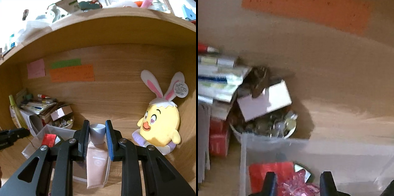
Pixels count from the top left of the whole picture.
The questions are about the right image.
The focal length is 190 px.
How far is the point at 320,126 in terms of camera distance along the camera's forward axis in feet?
1.301

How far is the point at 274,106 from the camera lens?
0.274 m

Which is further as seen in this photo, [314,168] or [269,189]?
[314,168]

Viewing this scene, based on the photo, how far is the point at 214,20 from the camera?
27.0 cm

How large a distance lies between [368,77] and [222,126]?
0.907 feet

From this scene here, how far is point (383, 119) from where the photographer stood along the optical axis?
1.364ft

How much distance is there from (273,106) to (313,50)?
121mm

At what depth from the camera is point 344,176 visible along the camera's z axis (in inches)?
11.69

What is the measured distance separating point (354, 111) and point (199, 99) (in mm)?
310

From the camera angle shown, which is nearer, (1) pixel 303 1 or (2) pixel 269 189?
(2) pixel 269 189

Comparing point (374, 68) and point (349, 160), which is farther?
point (374, 68)

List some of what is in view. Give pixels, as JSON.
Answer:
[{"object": "clear plastic box", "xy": [331, 146]}, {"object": "pink crystal charm", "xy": [300, 193]}]

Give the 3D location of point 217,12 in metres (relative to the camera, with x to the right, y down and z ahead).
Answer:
(-0.122, -0.138, 0.265)

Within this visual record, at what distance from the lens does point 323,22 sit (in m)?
0.299

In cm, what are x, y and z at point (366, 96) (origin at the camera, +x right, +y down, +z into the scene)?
(14.4, -0.7, 37.9)

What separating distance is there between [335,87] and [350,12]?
0.143 metres

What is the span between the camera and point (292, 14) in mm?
286

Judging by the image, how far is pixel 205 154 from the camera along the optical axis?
0.235 meters
